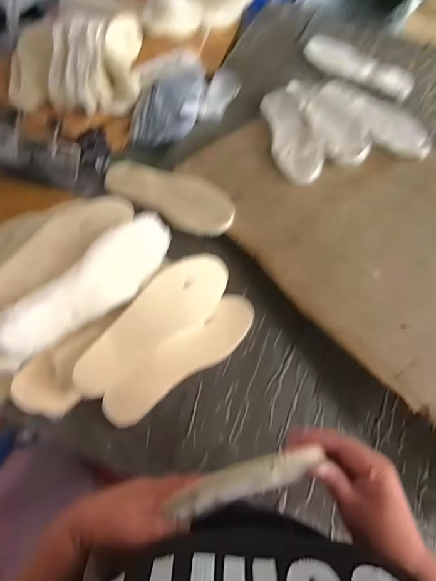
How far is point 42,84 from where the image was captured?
72.9 cm

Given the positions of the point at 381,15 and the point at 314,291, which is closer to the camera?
the point at 314,291

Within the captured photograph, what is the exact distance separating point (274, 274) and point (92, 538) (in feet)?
1.429

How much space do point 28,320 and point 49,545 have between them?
243 millimetres

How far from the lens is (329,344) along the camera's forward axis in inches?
24.29

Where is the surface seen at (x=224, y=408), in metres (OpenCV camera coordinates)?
(0.010, 0.185, 0.580)

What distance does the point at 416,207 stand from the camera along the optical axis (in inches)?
26.25

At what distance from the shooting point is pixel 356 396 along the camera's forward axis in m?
0.595

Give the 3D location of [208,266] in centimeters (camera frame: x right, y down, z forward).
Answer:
(-1.5, -3.9, 56.6)

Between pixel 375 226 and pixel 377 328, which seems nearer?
pixel 377 328

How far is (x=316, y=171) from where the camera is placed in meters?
0.705

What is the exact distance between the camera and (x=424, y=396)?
1.695 ft

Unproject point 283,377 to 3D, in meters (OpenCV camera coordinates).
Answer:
(0.107, 0.141, 0.604)

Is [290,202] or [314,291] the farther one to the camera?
[290,202]

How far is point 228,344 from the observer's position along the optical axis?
608 millimetres

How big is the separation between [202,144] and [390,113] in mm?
409

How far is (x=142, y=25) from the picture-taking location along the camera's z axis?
83.0cm

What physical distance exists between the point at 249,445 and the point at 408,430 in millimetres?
252

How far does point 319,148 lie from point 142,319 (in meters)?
0.499

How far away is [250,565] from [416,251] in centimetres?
55.6

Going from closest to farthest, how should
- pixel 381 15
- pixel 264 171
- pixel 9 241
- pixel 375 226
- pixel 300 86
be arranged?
pixel 9 241
pixel 375 226
pixel 264 171
pixel 300 86
pixel 381 15

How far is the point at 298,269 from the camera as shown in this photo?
2.041 ft

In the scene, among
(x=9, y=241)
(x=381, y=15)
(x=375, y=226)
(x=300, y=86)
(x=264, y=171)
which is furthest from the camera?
(x=381, y=15)
